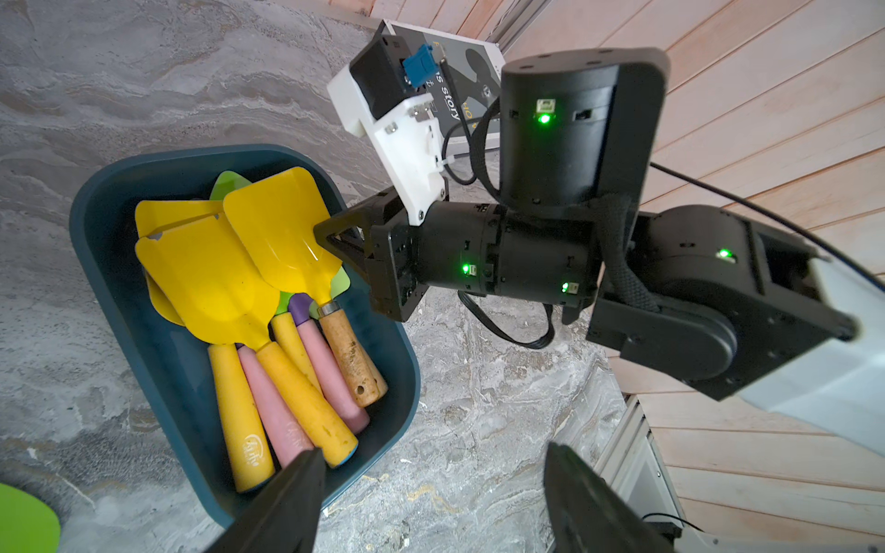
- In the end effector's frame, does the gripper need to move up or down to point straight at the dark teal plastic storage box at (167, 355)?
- down
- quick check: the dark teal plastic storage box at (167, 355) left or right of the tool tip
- left
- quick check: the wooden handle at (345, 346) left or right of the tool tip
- left
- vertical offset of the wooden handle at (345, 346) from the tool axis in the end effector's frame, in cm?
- down 7.4 centimetres
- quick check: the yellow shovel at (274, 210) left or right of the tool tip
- left
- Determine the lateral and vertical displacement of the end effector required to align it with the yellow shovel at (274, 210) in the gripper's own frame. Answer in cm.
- left 12.0 centimetres, then up 2.8 centimetres
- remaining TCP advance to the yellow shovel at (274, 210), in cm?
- 16.9 centimetres
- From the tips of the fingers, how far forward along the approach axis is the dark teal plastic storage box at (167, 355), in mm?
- 116 millimetres
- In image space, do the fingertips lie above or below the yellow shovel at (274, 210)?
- below
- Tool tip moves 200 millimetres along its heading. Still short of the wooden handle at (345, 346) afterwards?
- nope
